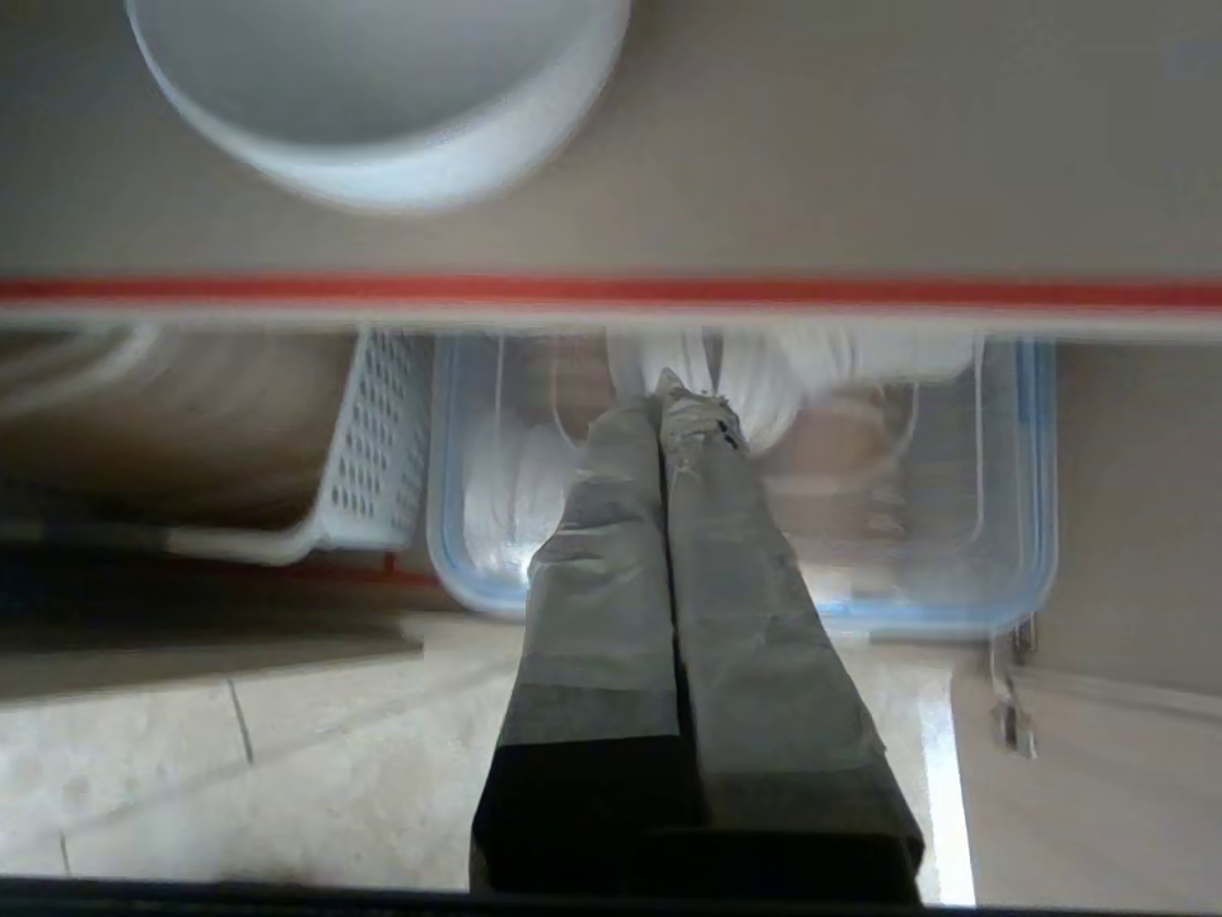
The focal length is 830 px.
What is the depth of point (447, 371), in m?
0.446
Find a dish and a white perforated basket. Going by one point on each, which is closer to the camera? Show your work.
Dish: at (371, 88), depth ≈ 21.3 cm
White perforated basket: at (371, 446), depth ≈ 51.3 cm
Depths: 21.3 < 51.3
Answer: dish
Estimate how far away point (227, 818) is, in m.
0.700
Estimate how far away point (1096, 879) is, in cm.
39.4
